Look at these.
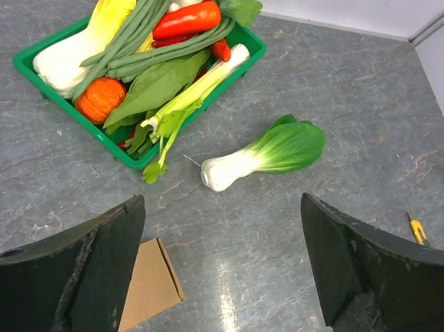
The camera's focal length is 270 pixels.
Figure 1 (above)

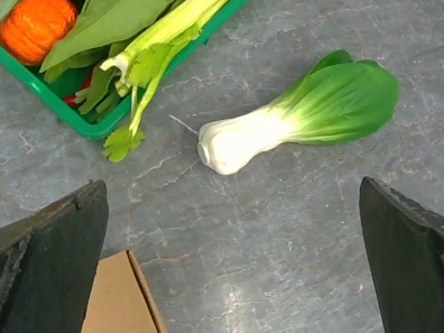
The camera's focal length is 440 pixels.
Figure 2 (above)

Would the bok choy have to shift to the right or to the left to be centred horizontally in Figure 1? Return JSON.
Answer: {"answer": "left"}
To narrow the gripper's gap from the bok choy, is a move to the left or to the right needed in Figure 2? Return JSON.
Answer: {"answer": "right"}
